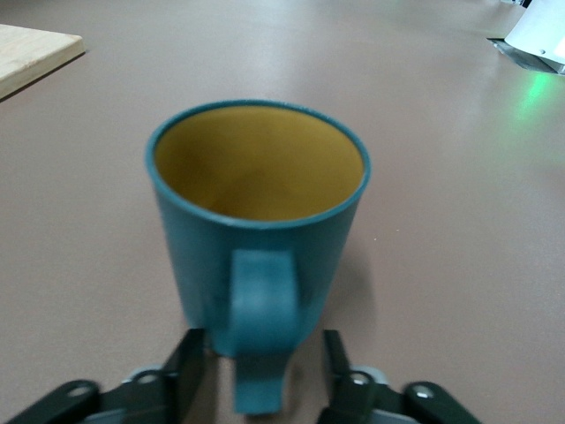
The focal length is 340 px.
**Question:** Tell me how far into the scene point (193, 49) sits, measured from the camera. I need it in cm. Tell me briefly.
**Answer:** In this image, the depth of point (193, 49) is roughly 48.1 cm.

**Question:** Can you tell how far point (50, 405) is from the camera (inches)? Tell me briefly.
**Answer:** Point (50, 405) sits 3.9 in from the camera.

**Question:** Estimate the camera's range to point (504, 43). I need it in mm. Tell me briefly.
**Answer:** From the lens, point (504, 43) is about 697 mm away.

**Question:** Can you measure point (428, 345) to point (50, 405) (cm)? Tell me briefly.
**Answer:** distance from point (428, 345) to point (50, 405) is roughly 16.4 cm

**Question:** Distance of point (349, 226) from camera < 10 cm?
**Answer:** no

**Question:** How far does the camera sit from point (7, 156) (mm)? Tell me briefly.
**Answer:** Along the camera's viewing axis, point (7, 156) is 259 mm out.

